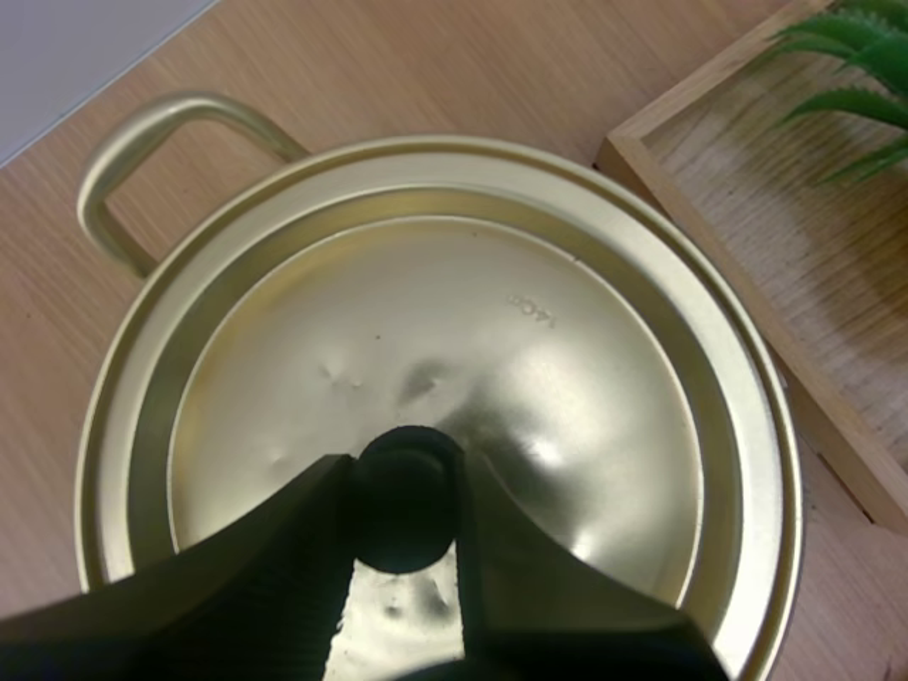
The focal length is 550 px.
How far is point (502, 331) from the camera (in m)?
0.133
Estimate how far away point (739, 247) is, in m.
0.191
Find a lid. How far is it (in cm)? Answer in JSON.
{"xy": [474, 290], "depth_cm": 13.5}
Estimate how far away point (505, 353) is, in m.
0.132
